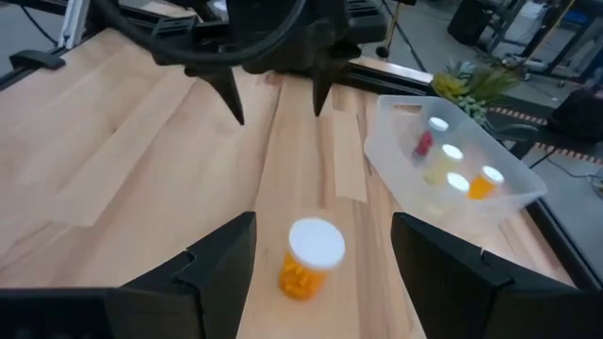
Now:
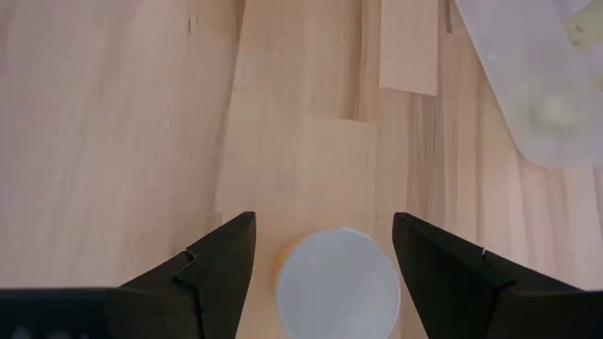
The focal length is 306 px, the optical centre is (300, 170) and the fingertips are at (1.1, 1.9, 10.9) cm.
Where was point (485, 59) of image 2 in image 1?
[391, 188]
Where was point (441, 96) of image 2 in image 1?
[370, 204]
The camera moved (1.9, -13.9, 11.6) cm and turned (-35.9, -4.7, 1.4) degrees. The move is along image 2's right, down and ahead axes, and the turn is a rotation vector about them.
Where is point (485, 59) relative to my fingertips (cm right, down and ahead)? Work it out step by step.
Same point in image 1: (391, 188)
Lens distortion: small
With the camera's turn undone = (391, 188) rotated by (35.9, 4.7, -1.4) degrees = (438, -32)
Disparity in y = -32 - 59 = -91 px
Pixels from centre = -32 - 170 = -202 px
Depth = (focal length · move down - pixels from centre · move ahead) / disparity = (306 · (-13.9) - (-202) · 11.6) / (-91) = (-4253.4 - (-2343.2)) / (-91) = -1910.2 / (-91) = 21.0 cm
Right of the camera ≈ 12.9 cm
Down from the camera ≈ -7.7 cm
From the fingertips = (right, down, depth) - fingertips = (12.9, -7.7, 21.0) - (1.1, 1.9, 10.9) = (11.8, -9.6, 10.1) cm
Between the fingers? no
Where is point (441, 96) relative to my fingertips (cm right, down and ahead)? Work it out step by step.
Same point in image 1: (370, 204)
Lens distortion: small
With the camera's turn undone = (370, 204) rotated by (35.9, 4.7, -1.4) degrees = (409, -8)
Disparity in y = -8 - 96 = -104 px
Pixels from centre = -8 - 170 = -178 px
Depth = (focal length · move down - pixels from centre · move ahead) / disparity = (306 · (-13.9) - (-178) · 11.6) / (-104) = (-4253.4 - (-2064.8)) / (-104) = -2188.6 / (-104) = 21.0 cm
Right of the camera = (x - centre x) · depth / focal length = (441 - 300) · 21.0 / 306 = 9.7 cm
Down from the camera = (y - centre y) · depth / focal length = (96 - 170) · 21.0 / 306 = -5.1 cm
From the fingertips = (right, down, depth) - fingertips = (9.7, -5.1, 21.0) - (1.1, 1.9, 10.9) = (8.6, -7.0, 10.1) cm
Between the fingers? no
